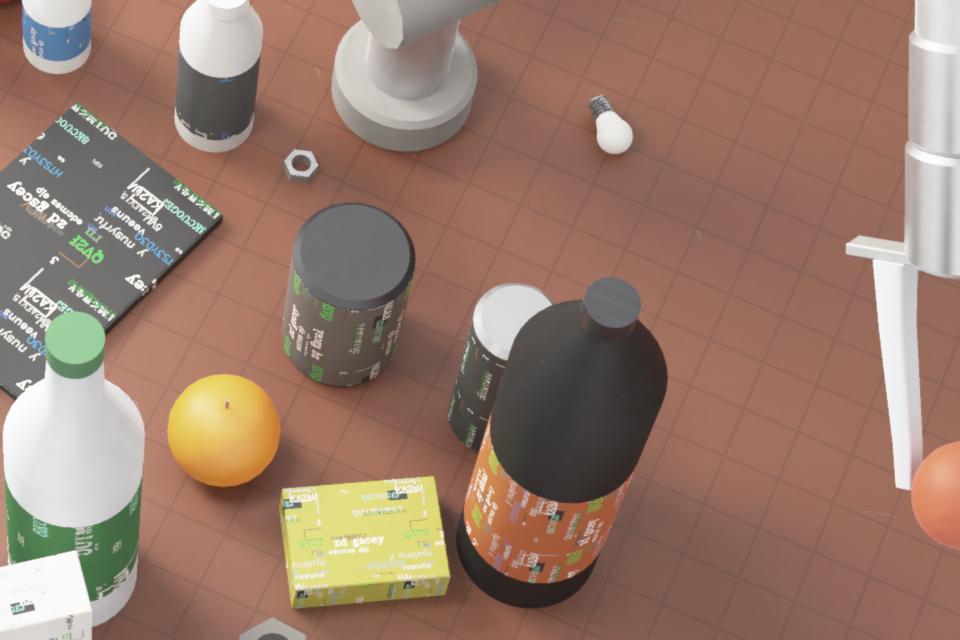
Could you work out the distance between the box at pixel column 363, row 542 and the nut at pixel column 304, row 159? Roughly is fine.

0.3 m

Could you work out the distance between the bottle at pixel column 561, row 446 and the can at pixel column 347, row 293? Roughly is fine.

0.2 m

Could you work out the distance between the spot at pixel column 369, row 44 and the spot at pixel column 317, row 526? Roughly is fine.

0.3 m

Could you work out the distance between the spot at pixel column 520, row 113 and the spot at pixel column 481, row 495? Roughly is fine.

0.3 m

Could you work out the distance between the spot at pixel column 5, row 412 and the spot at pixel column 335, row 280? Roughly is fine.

0.2 m

